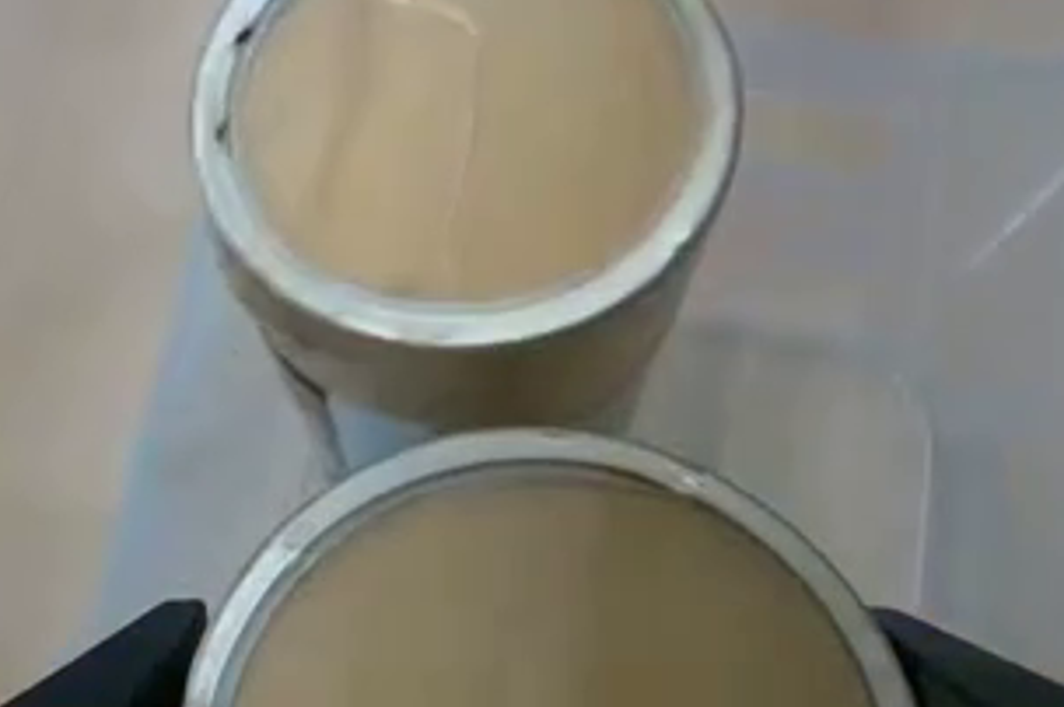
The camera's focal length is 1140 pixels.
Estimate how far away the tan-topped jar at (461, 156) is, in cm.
11.7
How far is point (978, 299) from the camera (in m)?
0.235
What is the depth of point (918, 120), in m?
0.245
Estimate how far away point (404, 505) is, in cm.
9.3
